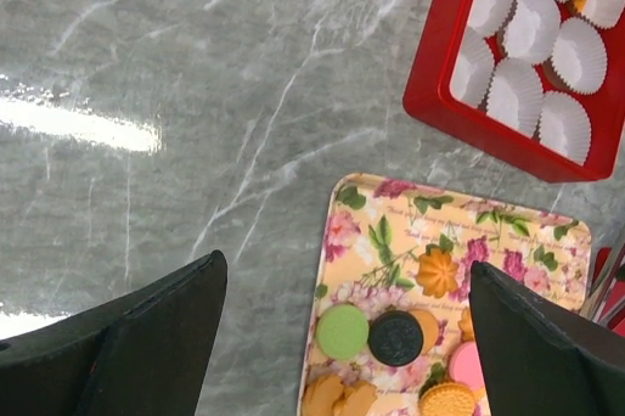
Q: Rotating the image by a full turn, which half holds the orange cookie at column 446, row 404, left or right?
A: Right.
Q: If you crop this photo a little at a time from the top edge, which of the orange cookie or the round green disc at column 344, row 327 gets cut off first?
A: The round green disc.
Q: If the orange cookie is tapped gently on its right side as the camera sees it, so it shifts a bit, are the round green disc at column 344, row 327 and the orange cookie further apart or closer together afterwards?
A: Closer together.
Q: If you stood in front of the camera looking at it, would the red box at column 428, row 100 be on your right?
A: No.
